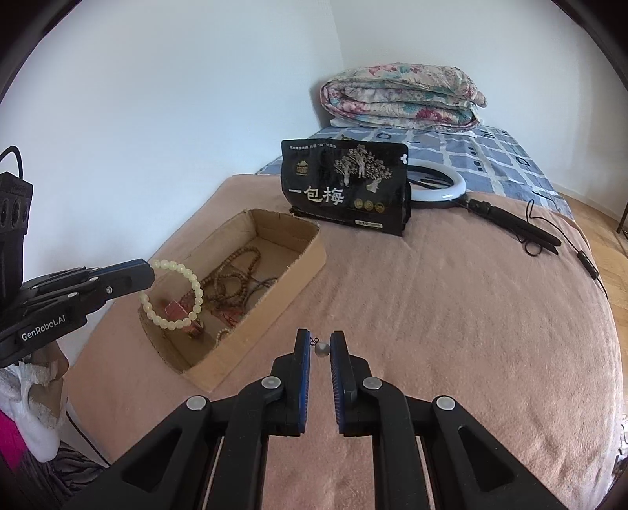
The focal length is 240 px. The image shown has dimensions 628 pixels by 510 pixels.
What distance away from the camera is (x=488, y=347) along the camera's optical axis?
221 mm

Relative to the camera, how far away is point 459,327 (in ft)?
0.820

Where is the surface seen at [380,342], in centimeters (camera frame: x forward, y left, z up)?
(26.2, -7.3, -7.9)

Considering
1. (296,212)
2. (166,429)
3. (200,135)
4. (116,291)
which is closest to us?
(166,429)

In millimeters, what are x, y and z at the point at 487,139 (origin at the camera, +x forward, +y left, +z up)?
(778, -790, 617)

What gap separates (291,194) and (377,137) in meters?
0.609

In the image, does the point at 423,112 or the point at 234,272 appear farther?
the point at 423,112

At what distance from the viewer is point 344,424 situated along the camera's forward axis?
0.219 feet

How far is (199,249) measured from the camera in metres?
0.358

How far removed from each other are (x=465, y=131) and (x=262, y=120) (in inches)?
33.88

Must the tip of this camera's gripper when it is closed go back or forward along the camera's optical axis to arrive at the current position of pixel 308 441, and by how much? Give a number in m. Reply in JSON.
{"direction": "forward", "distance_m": 0.068}

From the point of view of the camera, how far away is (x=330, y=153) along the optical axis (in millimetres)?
368

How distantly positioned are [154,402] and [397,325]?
0.341 m

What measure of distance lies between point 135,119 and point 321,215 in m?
0.493

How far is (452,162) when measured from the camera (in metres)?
0.604

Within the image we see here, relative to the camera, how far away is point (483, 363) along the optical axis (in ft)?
0.692

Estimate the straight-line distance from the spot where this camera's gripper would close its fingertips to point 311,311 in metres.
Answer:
0.181

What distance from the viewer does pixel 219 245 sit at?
15.13 inches

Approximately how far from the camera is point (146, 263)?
146 mm

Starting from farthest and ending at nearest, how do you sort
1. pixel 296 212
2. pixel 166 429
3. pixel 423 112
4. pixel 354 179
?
1. pixel 423 112
2. pixel 296 212
3. pixel 354 179
4. pixel 166 429

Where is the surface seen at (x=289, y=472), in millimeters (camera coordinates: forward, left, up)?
(176, 26, -196)

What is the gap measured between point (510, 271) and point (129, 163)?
766 millimetres

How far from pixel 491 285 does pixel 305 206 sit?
0.347 meters

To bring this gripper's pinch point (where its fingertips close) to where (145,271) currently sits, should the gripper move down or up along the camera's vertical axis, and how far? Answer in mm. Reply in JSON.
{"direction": "up", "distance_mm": 38}

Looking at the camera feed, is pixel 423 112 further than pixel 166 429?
Yes

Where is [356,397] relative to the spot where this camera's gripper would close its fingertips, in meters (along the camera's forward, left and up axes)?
(-0.053, -0.013, -0.007)

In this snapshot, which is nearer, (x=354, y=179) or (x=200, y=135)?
(x=354, y=179)
